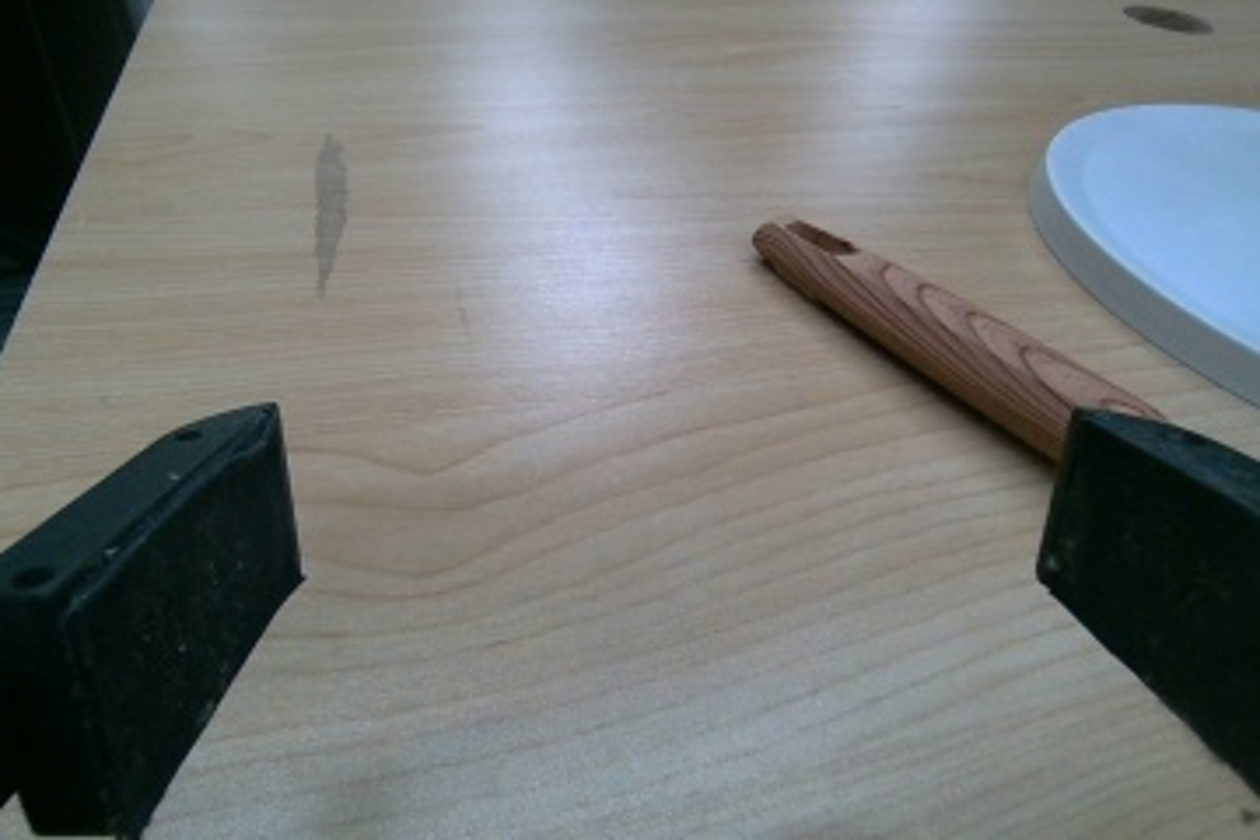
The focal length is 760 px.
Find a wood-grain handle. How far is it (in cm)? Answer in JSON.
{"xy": [999, 369], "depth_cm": 17.2}
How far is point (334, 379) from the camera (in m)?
0.175
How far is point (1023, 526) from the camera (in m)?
0.158
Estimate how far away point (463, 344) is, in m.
0.187
